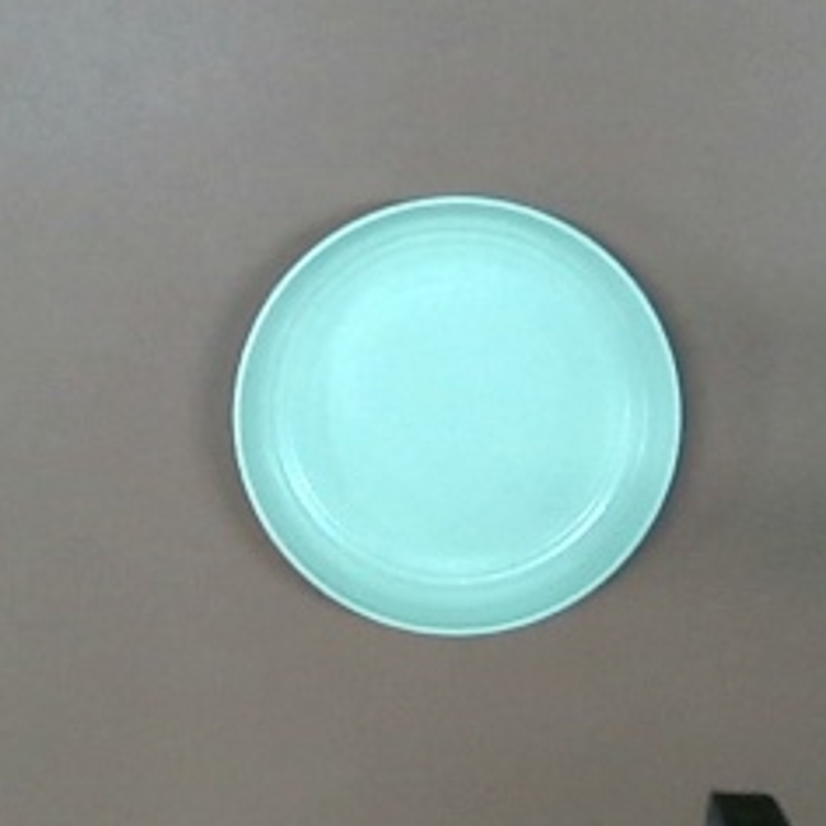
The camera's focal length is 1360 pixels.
Judging by the image, how wide do you think the mint green plate at column 456, row 393 is (centimeters)? Leave out the unit.
19.9
Along the viewing direction, how far away is the mint green plate at column 456, row 393 (centimeters)? Leave out the unit.
62.6
